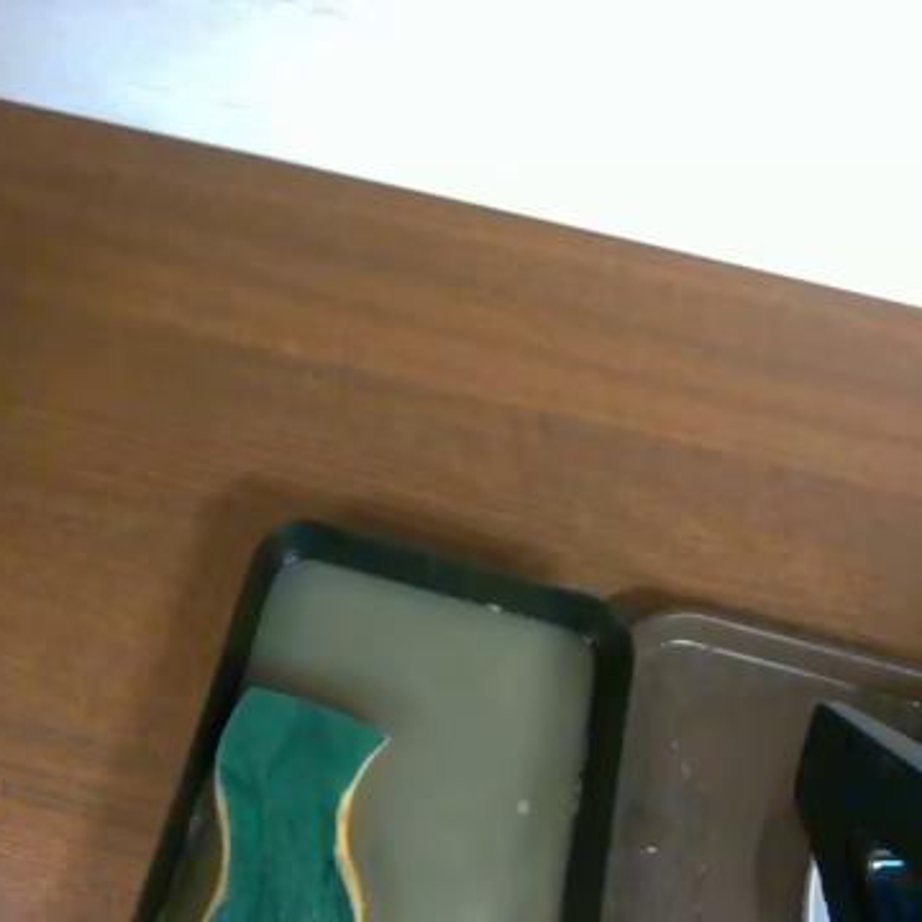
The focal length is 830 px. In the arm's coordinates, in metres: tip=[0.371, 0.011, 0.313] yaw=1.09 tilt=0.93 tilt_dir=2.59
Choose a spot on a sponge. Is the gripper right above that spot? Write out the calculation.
Sponge: at (280, 808)
Spot straight below the gripper: (328, 852)
Gap right in the picture ~ -0.022 m
Gap up in the picture ~ 0.018 m
Picture right, in the arm's axes = (cos(yaw), sin(yaw)) = (cos(1.09), sin(1.09)) = (0.462, 0.887)
Picture up, in the arm's axes = (-sin(yaw), cos(yaw)) = (-0.887, 0.462)
Move = gap right * picture right + gap up * picture up = -0.022 * (0.462, 0.887) + 0.018 * (-0.887, 0.462) = (-0.026, -0.011) m
New position = tip + move = (0.371, 0.011) + (-0.026, -0.011) = (0.345, 0.000) m
Length of the move = sqrt((-0.026)**2 + (-0.011)**2) = 0.028 m
Lined up (within 0.02 m)? 0.028 >= 0.02, so no
